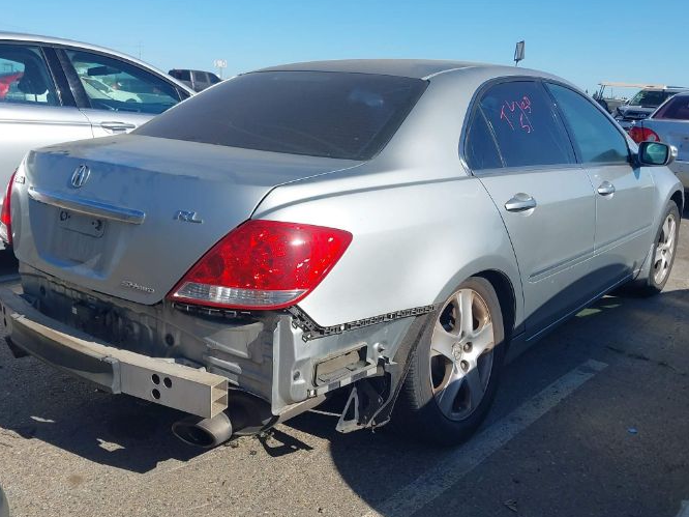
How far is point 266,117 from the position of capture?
3.39 metres

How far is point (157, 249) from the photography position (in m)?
2.56

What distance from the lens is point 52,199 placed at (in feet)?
9.55

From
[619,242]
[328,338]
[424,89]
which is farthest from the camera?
[619,242]

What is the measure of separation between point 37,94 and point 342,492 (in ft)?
12.9

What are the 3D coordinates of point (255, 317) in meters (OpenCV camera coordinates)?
(-0.29, 0.19, 2.46)

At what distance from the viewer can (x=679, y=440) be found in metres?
3.55

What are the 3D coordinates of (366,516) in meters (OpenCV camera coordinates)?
(0.08, 0.92, 2.78)

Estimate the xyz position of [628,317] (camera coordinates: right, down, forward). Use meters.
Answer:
(1.93, 0.40, 5.34)

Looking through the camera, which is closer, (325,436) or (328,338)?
(328,338)

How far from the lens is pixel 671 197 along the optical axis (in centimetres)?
567

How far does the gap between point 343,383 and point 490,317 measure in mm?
1014

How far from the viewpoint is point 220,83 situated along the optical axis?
4.03 m

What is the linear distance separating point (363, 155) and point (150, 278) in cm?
93

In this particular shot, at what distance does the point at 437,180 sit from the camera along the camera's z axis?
3037 mm

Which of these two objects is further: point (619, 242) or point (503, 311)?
point (619, 242)

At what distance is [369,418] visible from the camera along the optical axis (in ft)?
9.26

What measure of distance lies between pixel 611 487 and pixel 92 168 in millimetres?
2361

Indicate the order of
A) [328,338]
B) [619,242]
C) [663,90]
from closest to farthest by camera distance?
[328,338] → [619,242] → [663,90]

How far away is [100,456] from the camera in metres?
3.08

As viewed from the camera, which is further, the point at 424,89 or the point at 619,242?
the point at 619,242

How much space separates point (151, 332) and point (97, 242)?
15.4 inches

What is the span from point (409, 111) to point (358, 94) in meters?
0.32
